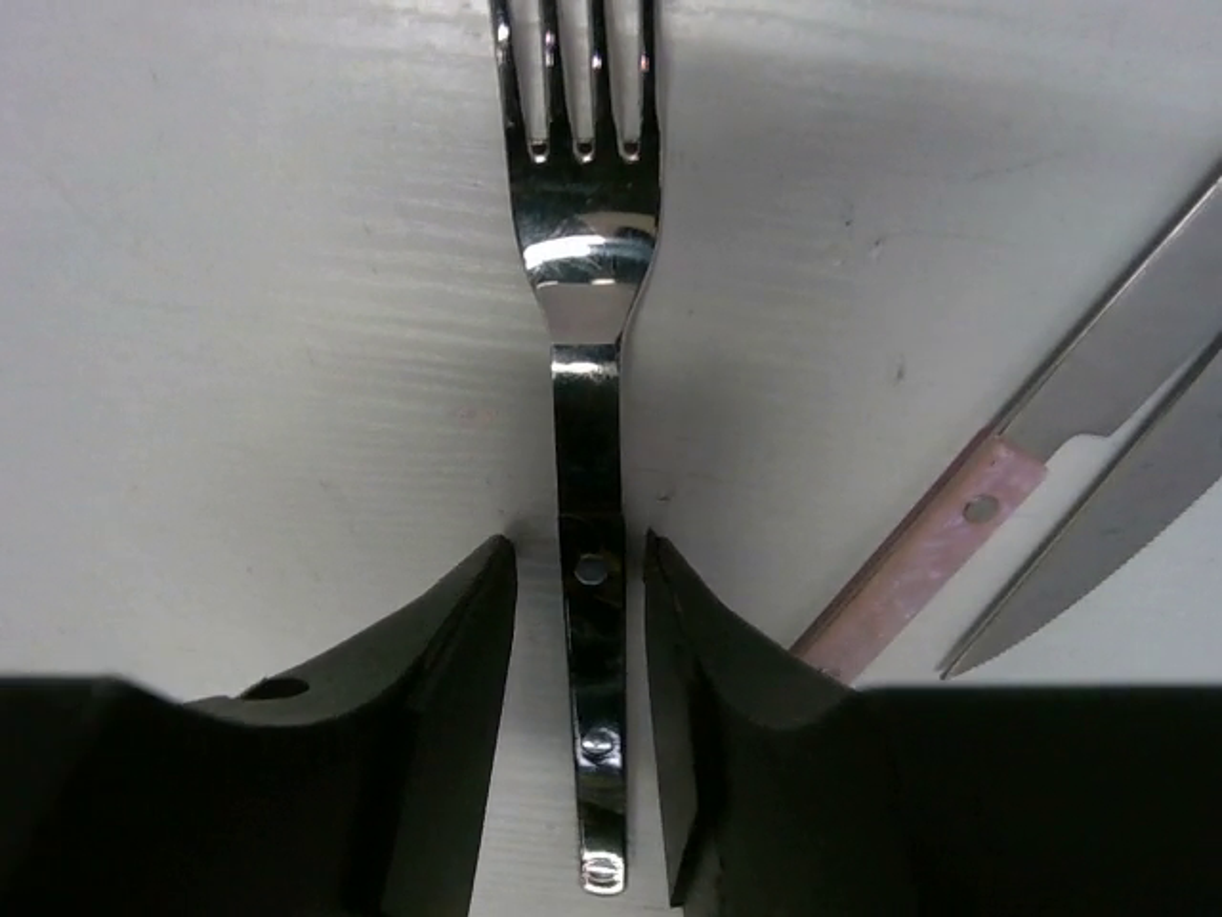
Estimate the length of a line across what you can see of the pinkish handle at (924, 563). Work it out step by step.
Real size ≈ 1.3 cm
Edge pixels: (899, 539), (944, 583)
Size in the image = sqrt((944 - 899)^2 + (583 - 539)^2) = 63 px
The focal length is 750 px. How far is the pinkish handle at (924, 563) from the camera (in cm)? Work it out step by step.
Depth = focal length * real size / size in the image = 750 * 1.3 / 63 = 15.5 cm
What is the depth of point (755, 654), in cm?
8.8
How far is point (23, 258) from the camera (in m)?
0.128
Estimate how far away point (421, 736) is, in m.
0.074
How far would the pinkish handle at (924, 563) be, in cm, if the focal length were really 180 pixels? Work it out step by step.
Depth = focal length * real size / size in the image = 180 * 1.3 / 63 = 3.7 cm
